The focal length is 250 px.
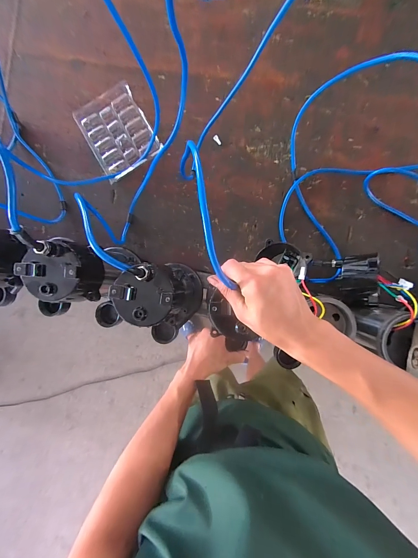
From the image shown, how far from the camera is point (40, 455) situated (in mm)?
1473

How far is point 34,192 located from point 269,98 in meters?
0.596

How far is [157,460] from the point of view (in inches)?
14.01

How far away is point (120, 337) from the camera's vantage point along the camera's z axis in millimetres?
1426

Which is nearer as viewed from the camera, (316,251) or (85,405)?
(316,251)

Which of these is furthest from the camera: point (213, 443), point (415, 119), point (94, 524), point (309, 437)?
point (415, 119)

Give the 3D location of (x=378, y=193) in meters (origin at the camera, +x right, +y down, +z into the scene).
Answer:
(0.379, -0.192, 0.553)

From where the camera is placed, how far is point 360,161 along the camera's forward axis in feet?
1.775

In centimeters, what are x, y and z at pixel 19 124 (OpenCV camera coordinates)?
(-44.8, -36.6, 58.4)

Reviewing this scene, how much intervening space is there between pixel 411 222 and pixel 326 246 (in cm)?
18.0

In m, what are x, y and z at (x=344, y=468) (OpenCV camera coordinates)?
(0.783, 1.093, 1.423)

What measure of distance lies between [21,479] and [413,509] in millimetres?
2223

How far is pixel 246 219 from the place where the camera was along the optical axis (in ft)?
1.822

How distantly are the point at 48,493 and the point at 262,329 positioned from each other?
2.020 meters

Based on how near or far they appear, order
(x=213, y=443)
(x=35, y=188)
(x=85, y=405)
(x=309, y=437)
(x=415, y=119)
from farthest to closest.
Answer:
(x=85, y=405), (x=35, y=188), (x=415, y=119), (x=309, y=437), (x=213, y=443)

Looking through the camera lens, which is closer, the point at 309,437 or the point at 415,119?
the point at 309,437

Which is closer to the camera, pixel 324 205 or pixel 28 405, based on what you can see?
pixel 324 205

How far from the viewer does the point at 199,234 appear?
0.563m

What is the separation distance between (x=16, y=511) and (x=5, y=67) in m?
2.264

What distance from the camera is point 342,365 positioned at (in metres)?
0.256

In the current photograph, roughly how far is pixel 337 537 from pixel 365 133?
663 millimetres

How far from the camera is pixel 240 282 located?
275 millimetres

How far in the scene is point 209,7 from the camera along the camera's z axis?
561 mm
